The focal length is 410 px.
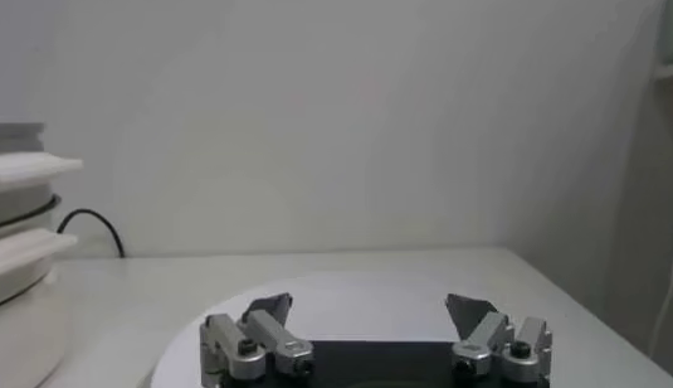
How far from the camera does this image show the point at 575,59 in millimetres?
604

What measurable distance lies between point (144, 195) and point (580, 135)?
0.688m

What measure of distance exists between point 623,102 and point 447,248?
1.152ft

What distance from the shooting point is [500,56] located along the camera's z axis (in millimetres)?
602

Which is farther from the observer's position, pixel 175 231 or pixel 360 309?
pixel 175 231

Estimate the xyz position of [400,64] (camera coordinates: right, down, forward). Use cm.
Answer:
(9.4, -18.9, 60.5)

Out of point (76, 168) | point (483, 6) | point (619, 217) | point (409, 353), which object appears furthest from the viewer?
point (619, 217)

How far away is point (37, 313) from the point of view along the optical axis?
0.346 metres

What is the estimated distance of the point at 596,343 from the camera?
38.8 centimetres

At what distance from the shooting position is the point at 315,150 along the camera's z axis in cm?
63.4

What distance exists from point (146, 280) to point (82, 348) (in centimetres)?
17.2

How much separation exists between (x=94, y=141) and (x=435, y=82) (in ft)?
1.714

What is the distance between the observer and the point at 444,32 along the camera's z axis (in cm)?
59.5

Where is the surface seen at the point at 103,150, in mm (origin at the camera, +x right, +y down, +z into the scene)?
(-354, -66, 638)

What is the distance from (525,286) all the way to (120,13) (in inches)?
26.39

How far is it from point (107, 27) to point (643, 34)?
78.3 centimetres

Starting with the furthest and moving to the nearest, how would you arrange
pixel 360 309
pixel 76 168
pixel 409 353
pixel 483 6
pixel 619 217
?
pixel 619 217, pixel 483 6, pixel 360 309, pixel 76 168, pixel 409 353

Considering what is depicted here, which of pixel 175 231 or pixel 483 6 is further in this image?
pixel 175 231

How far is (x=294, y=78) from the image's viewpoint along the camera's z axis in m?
0.611

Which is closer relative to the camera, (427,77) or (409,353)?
(409,353)

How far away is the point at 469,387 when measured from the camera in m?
0.134

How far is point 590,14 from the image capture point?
59.0cm

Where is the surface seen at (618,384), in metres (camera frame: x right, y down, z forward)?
(0.234, 0.158, 0.327)
